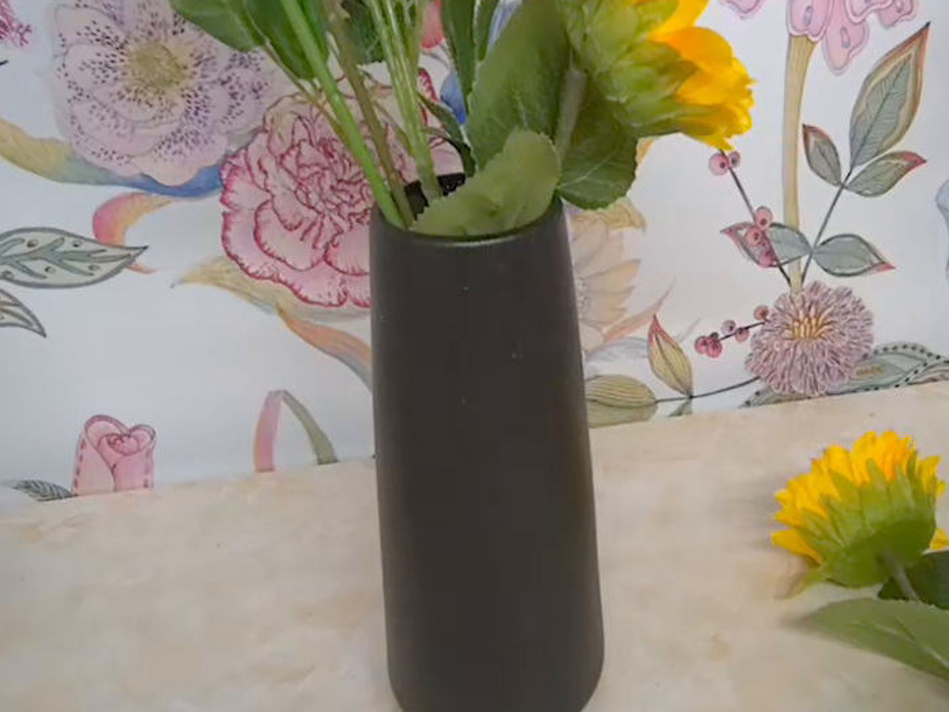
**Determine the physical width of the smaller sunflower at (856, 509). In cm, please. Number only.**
8.1

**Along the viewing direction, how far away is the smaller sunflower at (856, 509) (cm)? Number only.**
43.9

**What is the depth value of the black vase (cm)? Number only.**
30.6

